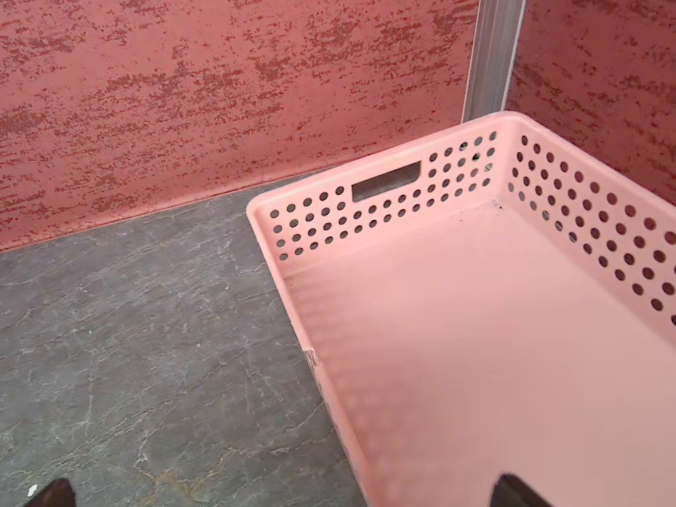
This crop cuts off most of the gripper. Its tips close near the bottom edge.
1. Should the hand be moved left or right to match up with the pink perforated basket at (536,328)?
Right.
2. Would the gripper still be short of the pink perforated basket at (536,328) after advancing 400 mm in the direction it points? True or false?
False.
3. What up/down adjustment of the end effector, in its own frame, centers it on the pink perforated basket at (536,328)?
94 mm down.
